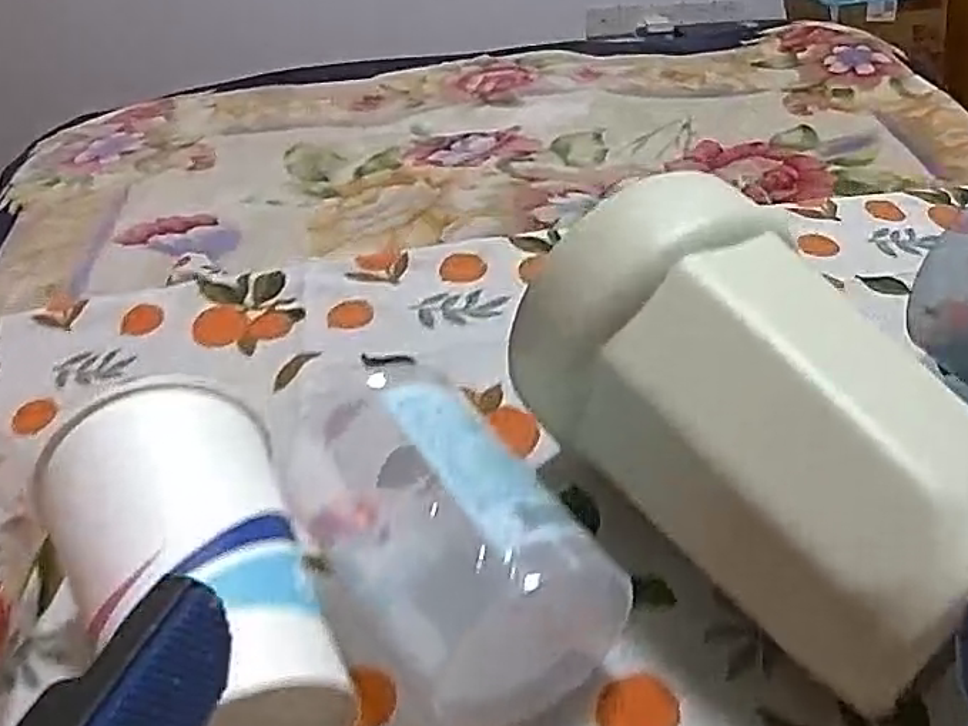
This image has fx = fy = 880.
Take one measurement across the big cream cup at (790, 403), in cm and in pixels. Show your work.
Actual span ≈ 7.4 cm
Endpoints: (665, 538), (871, 318)
Span in pixels = √((871 - 665)² + (538 - 318)²) = 301 px
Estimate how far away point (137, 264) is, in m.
0.813
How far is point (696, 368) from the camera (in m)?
0.203
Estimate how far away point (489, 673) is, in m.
0.180
